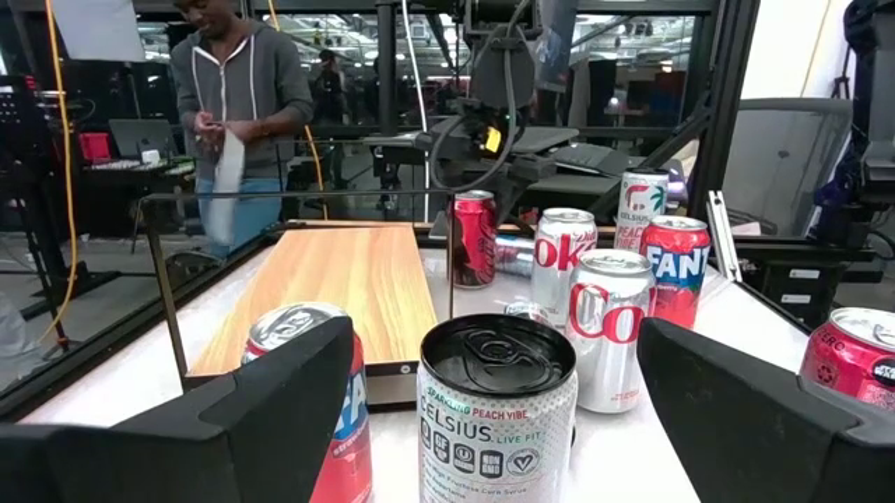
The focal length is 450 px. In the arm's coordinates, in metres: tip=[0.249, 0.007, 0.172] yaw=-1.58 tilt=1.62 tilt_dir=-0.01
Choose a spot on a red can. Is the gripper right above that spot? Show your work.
Red can: pixel (849, 354)
Going straight down, the gripper lands: below the picture
Error right in the picture: about 0.205 m
Error up in the picture: about 0.116 m
Picture right, in the arm's axes = (cos(yaw), sin(yaw)) = (cos(-1.58), sin(-1.58)) = (-0.009, -1.000)
Picture up, in the arm's axes = (-sin(yaw), cos(yaw)) = (1.000, -0.009)
Move = error right * picture right + error up * picture up = 0.205 * (-0.009, -1.000) + 0.116 * (1.000, -0.009) = (0.114, -0.206) m
New position = tip + move = (0.249, 0.007) + (0.114, -0.206) = (0.363, -0.199) m
Distance to move = sqrt(0.114^2 + (-0.206)^2) = 0.235 m
Lined up (within 0.02 m)? 0.235 >= 0.02, so no
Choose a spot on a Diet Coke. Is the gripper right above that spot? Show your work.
Diet Coke: pixel (613, 284)
Going straight down, the gripper lands: below the picture
Error right in the picture: about 0.105 m
Error up in the picture: about 0.201 m
Picture right, in the arm's axes = (cos(yaw), sin(yaw)) = (cos(-1.58), sin(-1.58)) = (-0.009, -1.000)
Picture up, in the arm's axes = (-sin(yaw), cos(yaw)) = (1.000, -0.009)
Move = error right * picture right + error up * picture up = 0.105 * (-0.009, -1.000) + 0.201 * (1.000, -0.009) = (0.200, -0.107) m
New position = tip + move = (0.249, 0.007) + (0.200, -0.107) = (0.449, -0.100) m
Distance to move = sqrt(0.200^2 + (-0.107)^2) = 0.227 m
Lined up (within 0.02 m)? 0.227 >= 0.02, so no
